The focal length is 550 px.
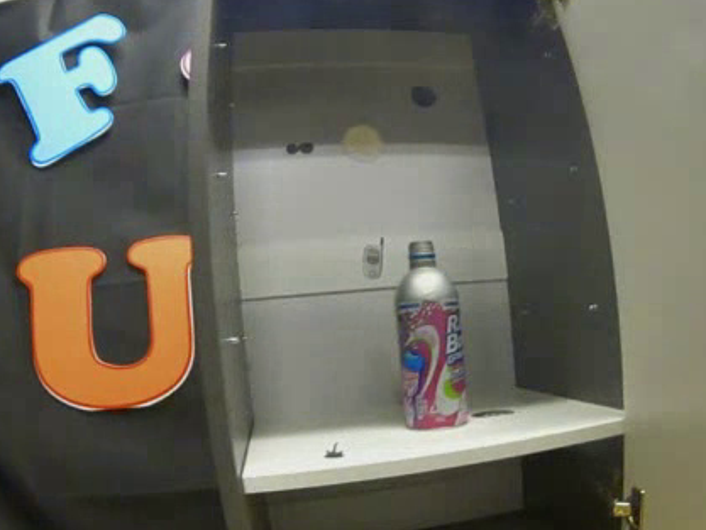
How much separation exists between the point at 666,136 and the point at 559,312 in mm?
274

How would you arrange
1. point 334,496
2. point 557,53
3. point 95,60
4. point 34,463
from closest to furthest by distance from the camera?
point 557,53 → point 334,496 → point 34,463 → point 95,60

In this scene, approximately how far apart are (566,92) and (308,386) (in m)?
0.506

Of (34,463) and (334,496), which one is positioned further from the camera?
(34,463)

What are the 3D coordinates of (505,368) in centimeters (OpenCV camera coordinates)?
(21.3, 16.1, 72.1)

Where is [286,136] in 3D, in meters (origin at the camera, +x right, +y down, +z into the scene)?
(-0.090, -0.201, 0.718)

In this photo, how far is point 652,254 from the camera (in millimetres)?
411

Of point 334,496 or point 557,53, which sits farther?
point 334,496

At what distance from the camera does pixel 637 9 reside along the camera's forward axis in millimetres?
392

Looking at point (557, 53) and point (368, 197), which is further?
point (368, 197)

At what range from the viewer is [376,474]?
1.220 feet

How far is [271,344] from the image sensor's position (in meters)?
0.672

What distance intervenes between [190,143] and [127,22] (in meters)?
0.773

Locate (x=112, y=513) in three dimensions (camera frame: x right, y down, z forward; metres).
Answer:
(-0.398, 0.435, 0.724)

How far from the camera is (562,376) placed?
0.571m

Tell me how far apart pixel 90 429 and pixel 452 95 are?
80.4cm

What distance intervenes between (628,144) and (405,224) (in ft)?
1.140

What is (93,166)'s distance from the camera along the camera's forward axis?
0.849 m

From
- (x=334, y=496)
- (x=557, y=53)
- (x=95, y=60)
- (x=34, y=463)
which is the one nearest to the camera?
(x=557, y=53)

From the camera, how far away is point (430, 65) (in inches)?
30.53

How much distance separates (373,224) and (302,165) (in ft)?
0.432

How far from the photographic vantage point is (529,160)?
63.9 cm

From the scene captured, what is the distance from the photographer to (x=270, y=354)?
0.669 m
